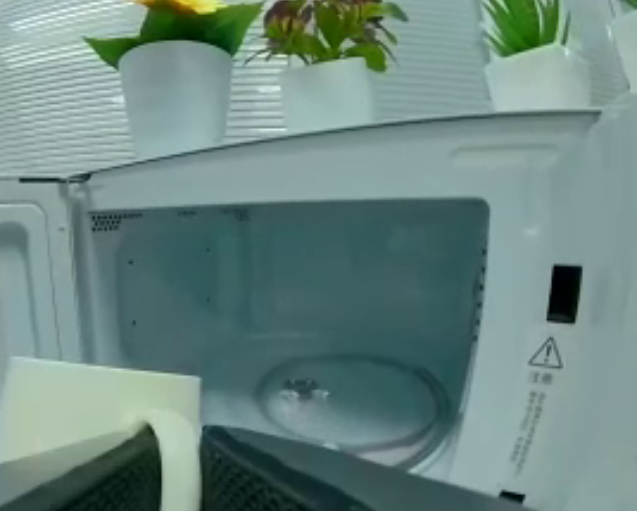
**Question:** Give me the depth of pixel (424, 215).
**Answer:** 41.3 centimeters

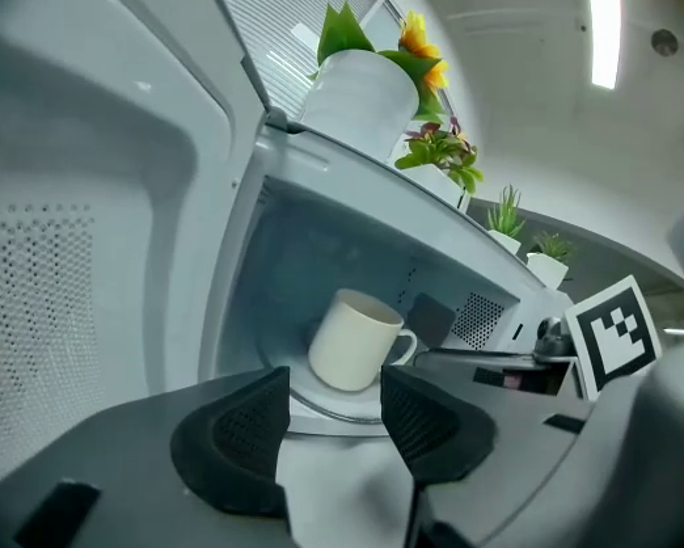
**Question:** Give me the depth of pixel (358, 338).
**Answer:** 18.2 centimeters

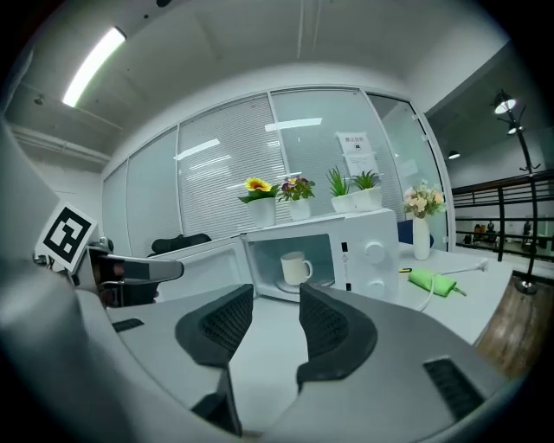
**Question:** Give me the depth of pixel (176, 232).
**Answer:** 111.0 centimeters

